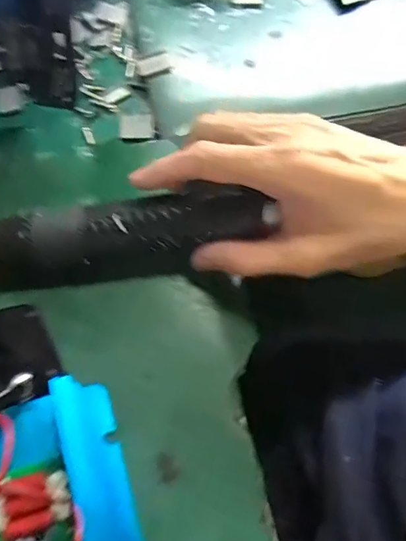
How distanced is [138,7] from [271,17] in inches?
4.13

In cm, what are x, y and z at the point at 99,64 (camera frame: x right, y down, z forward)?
(-7.8, -15.7, 32.7)

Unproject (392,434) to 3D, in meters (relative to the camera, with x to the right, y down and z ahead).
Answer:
(0.155, 0.135, 0.409)

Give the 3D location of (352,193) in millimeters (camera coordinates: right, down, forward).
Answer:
(69, -37, 224)

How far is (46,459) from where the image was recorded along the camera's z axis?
0.228 metres

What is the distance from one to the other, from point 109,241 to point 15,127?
0.426ft

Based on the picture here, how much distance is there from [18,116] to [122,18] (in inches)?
4.61

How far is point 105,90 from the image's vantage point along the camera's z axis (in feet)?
1.051

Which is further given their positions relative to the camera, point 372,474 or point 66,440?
point 372,474

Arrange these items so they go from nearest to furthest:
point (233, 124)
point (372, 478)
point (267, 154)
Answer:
point (267, 154), point (233, 124), point (372, 478)

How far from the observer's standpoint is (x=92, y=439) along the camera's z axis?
241 millimetres

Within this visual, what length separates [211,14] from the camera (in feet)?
1.142

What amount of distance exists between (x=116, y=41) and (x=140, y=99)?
0.058 meters

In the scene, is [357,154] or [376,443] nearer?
[357,154]

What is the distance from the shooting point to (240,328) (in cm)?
28.1

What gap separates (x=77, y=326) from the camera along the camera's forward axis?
0.854 ft

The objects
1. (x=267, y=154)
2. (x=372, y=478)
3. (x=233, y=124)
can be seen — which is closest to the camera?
(x=267, y=154)

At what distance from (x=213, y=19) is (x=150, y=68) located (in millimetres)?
71

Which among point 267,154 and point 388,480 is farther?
point 388,480

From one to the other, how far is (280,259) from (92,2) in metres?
0.262

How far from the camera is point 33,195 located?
283 millimetres

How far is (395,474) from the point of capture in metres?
0.405

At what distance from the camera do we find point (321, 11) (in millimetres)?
363
